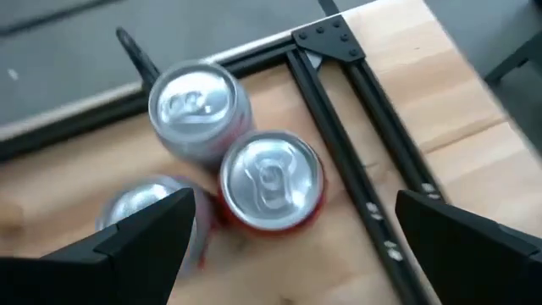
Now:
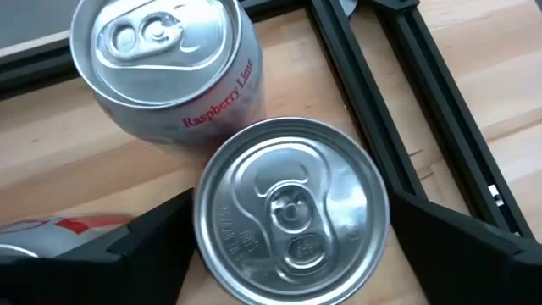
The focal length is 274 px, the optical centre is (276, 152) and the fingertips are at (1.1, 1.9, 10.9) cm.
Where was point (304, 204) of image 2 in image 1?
[278, 174]
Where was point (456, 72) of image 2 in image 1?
[400, 102]
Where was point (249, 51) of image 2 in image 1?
[241, 105]
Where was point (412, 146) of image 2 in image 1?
[369, 159]
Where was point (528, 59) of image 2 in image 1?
[454, 91]
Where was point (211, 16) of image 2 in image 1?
[220, 89]
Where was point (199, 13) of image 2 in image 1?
[213, 88]
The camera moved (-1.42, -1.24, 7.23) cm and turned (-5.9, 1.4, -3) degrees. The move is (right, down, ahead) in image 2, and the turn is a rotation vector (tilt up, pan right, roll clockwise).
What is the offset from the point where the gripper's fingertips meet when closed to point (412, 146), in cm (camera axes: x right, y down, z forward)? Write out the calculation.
Match in image 1: (369, 159)
Lens distortion: small
Corrected for the turn = (369, 159) rotated by (5.9, -1.4, 3) degrees = (362, 135)
Parallax in x = 362 - 412 = -50 px
Pixels from centre = 362 - 276 = 86 px
Depth = (focal length * move right - pixels from centre * move ahead) / parallax = (274 * (-1.42) - 86 * 7.23) / (-50) = (-389.08 - 621.78) / (-50) = -1010.86 / (-50) = 20.2 cm
Right of the camera = (x - centre x) * depth / focal length = (412 - 276) * 20.2 / 274 = 10.0 cm
Down from the camera = (y - centre y) * depth / focal length = (146 - 152) * 20.2 / 274 = -0.4 cm
From the fingertips = (right, down, depth) - fingertips = (10.0, -0.4, 20.2) - (1.1, 1.9, 10.9) = (8.9, -2.3, 9.3) cm
Between the fingers? no
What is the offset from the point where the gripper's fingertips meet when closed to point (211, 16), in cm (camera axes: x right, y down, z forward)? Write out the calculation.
Match in image 1: (220, 89)
Lens distortion: small
Corrected for the turn = (220, 89) rotated by (5.9, -1.4, 3) degrees = (215, 55)
Parallax in y = 55 - 16 = 39 px
Pixels from centre = 55 - 152 = -97 px
Depth = (focal length * move down - pixels from centre * move ahead) / parallax = (274 * (-1.24) - (-97) * 7.23) / 39 = (-339.76 - (-701.31)) / 39 = 361.55 / 39 = 9.3 cm
Right of the camera = (x - centre x) * depth / focal length = (211 - 276) * 9.3 / 274 = -2.2 cm
Down from the camera = (y - centre y) * depth / focal length = (16 - 152) * 9.3 / 274 = -4.6 cm
From the fingertips = (right, down, depth) - fingertips = (-2.2, -4.6, 9.3) - (1.1, 1.9, 10.9) = (-3.3, -6.5, -1.6) cm
Between the fingers? no
